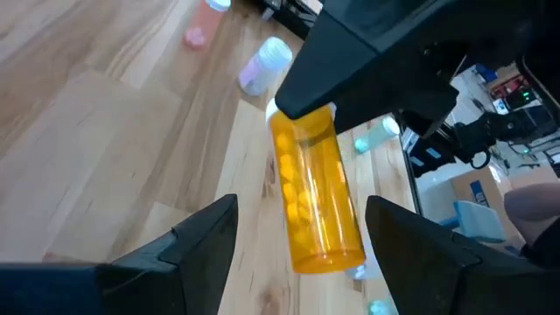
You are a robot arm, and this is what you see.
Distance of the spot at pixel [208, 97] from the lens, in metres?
0.282
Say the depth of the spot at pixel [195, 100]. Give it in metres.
0.270
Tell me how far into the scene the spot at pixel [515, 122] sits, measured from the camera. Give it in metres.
0.582
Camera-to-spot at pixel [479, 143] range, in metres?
0.633
